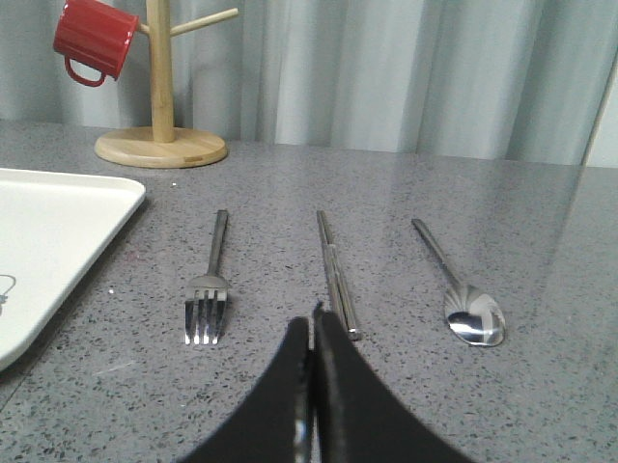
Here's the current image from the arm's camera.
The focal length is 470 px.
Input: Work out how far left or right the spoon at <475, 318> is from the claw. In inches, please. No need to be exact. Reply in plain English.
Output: Laterally, the spoon at <475, 318> lies away from the gripper tips by 4 in right.
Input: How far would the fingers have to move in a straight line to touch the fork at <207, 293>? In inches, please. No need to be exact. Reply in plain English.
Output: The fork at <207, 293> lies roughly 7 in from the fingertips.
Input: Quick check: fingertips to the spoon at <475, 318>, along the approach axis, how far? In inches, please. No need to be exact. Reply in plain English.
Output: Ignoring sideways offset, the spoon at <475, 318> is ahead of the fingertips along the tool axis by 6 in.
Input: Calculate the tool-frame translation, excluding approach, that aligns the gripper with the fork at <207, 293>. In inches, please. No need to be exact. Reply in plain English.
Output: To line the gripper up with the fork at <207, 293> in its own frame, it should move 2 in left and 3 in down.
